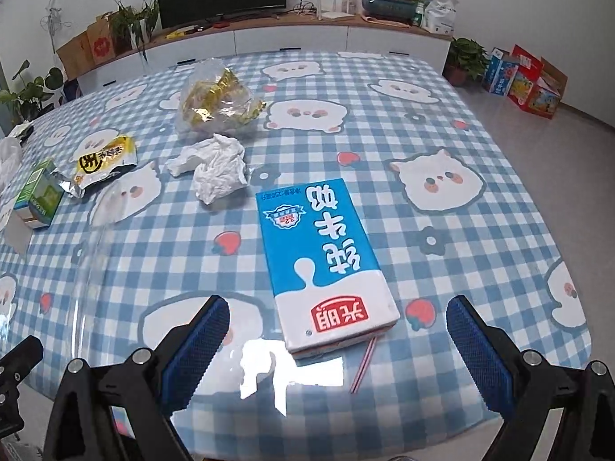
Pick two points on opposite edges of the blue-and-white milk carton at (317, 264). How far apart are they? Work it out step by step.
True size: about 6.3 cm
Edges: (269, 277), (372, 250)
Size in the image = sqrt((372 - 269)^2 + (277 - 250)^2) = 106 px
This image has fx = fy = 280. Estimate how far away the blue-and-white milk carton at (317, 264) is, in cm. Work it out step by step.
Distance from the camera = focal length * true size / size in the image = 280 * 6.3 / 106 = 16.6 cm
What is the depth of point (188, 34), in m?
0.989
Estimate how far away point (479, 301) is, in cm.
19.2
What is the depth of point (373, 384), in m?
0.154
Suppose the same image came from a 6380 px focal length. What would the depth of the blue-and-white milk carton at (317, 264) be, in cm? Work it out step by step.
Distance from the camera = focal length * true size / size in the image = 6380 * 6.3 / 106 = 379.2 cm
